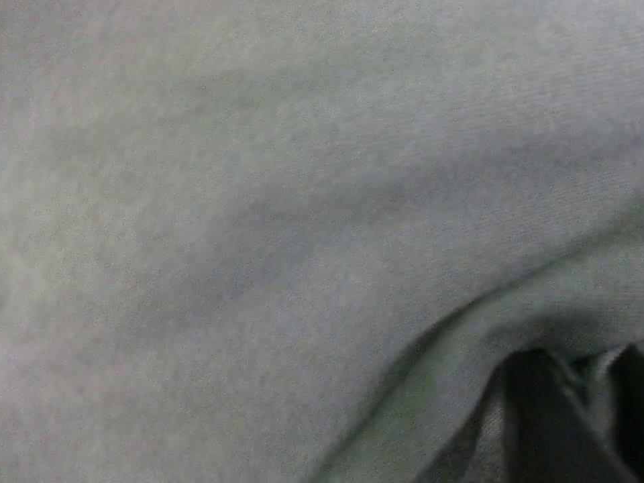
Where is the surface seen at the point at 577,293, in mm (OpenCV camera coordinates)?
(46, 9, 106)

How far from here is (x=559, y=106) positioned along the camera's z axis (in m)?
0.10

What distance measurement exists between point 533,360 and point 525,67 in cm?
5.3

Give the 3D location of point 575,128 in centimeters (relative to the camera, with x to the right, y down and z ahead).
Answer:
(4.4, -2.0, 10.5)

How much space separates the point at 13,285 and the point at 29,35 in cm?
3.9

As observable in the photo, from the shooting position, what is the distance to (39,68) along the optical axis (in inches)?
3.91

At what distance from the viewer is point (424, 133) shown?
10.3cm

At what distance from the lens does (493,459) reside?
106 millimetres

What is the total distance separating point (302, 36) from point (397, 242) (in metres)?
0.04

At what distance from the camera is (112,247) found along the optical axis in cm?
9.8

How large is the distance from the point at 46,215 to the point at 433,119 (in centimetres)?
6.5

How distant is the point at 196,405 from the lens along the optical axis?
0.10 meters

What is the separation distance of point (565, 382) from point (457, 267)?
26 mm

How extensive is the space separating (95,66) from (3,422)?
59mm

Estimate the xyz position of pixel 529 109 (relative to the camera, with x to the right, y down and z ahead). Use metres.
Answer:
(0.036, -0.023, 0.104)

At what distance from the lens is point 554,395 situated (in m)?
0.10

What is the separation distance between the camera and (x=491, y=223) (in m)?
0.11

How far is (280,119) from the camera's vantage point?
101 millimetres
